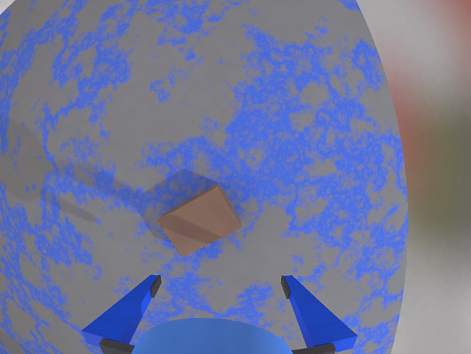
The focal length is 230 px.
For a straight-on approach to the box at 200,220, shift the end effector 17 mm to the left and 40 mm up.
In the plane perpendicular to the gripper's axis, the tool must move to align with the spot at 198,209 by 19 mm to the left and 50 mm up.
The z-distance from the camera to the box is 189 mm.
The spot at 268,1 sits 264 mm from the gripper's fingertips.
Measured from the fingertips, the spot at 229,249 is 54 mm away.
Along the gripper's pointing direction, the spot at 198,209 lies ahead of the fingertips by 31 mm.
